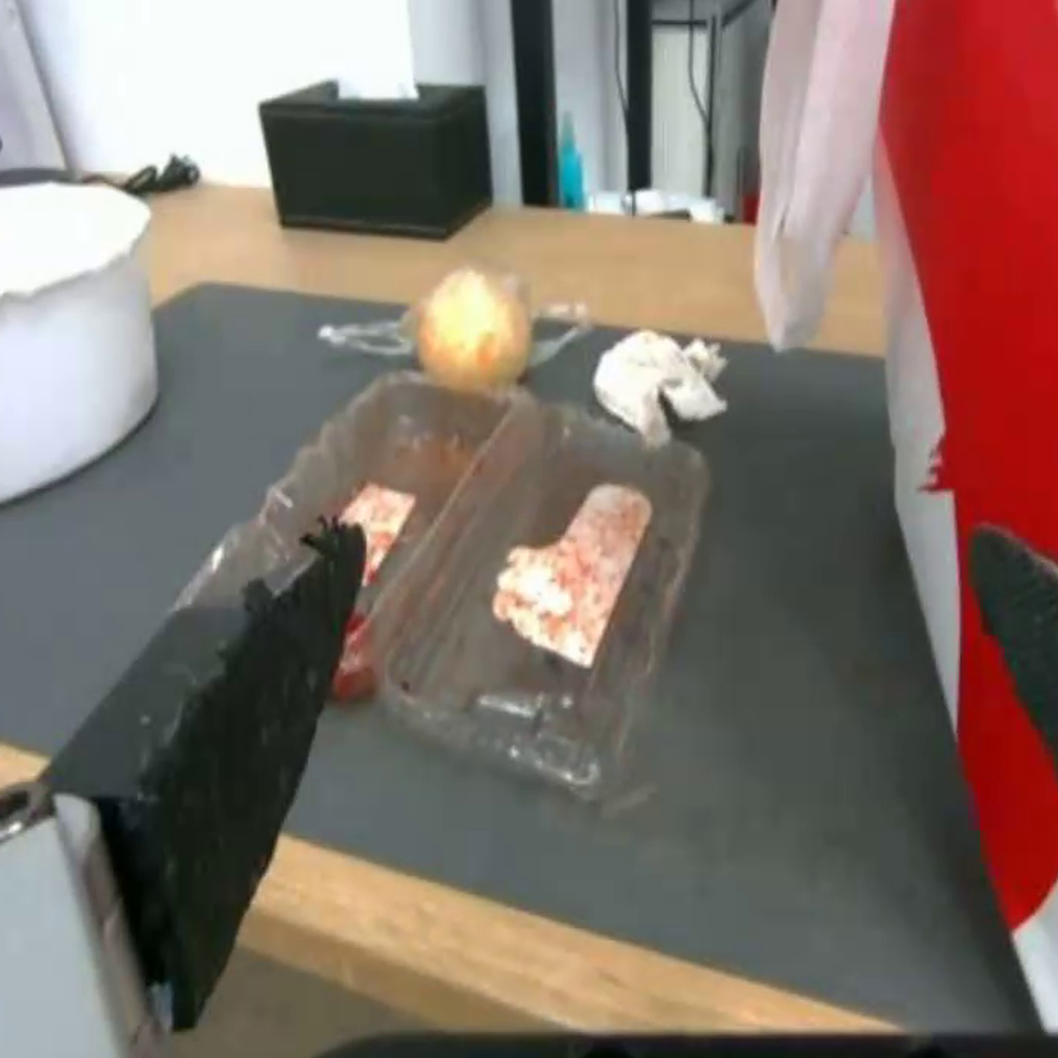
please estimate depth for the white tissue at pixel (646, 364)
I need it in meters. About 0.491 m.
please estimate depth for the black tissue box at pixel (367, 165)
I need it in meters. About 0.751 m.
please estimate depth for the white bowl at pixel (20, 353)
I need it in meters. About 0.401 m.
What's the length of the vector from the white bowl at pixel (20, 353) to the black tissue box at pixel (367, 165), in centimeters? About 41.4 cm.
